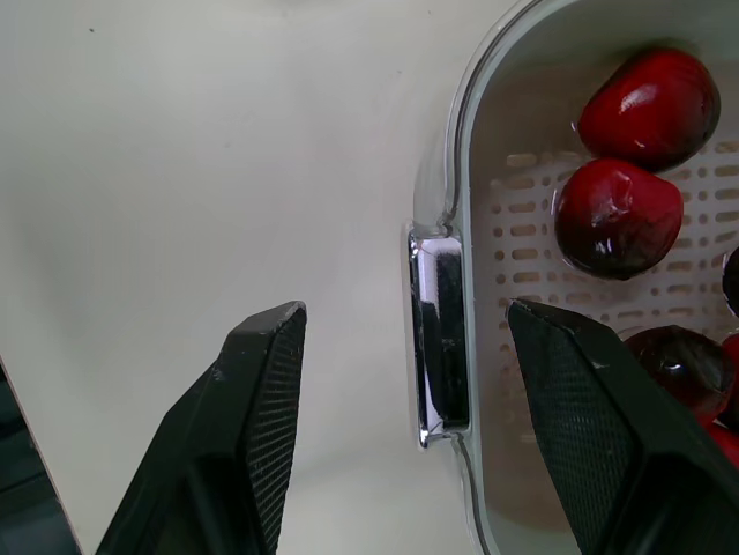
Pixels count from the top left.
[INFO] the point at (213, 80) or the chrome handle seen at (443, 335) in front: The chrome handle seen at (443, 335).
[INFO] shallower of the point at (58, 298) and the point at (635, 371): The point at (635, 371).
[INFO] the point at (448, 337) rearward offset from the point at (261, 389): 29 millimetres.
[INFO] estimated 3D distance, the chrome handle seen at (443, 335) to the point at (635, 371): 38 millimetres.
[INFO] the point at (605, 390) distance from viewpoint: 63 millimetres.
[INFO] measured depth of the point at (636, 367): 68 millimetres.
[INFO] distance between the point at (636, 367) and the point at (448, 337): 37 millimetres.
